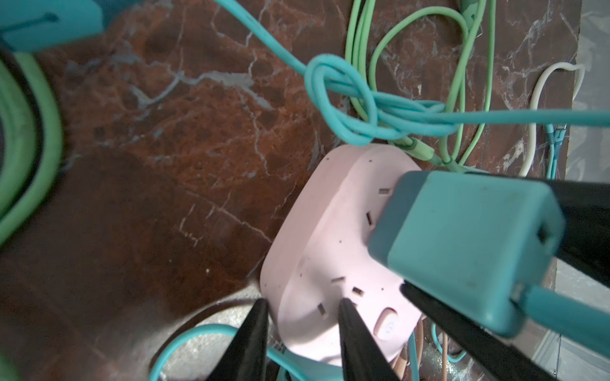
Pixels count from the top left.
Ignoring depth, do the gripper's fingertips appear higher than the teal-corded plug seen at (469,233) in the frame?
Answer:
No
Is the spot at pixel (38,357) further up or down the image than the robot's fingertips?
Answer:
Down
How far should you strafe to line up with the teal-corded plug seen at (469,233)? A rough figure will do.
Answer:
Right: 5 cm
